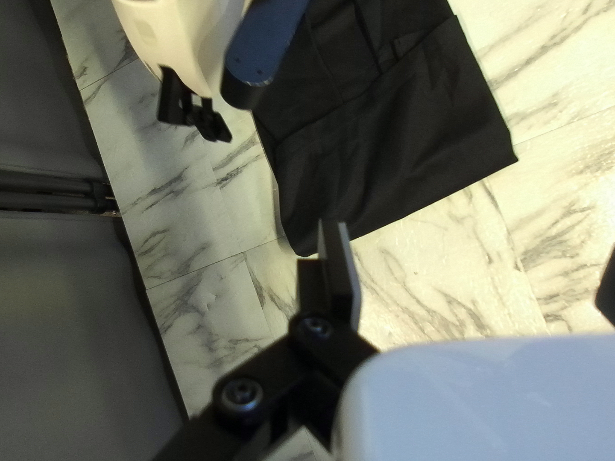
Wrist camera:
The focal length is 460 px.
The spot at column 398, row 187 is at a depth of 53 centimetres.
The camera is separated from the spot at column 317, row 308 by 11 centimetres.
By my estimate, the spot at column 398, row 184 is 53 centimetres from the camera.
By my estimate, the spot at column 310, row 223 is 54 centimetres from the camera.
The spot at column 23, row 188 is at a depth of 53 centimetres.
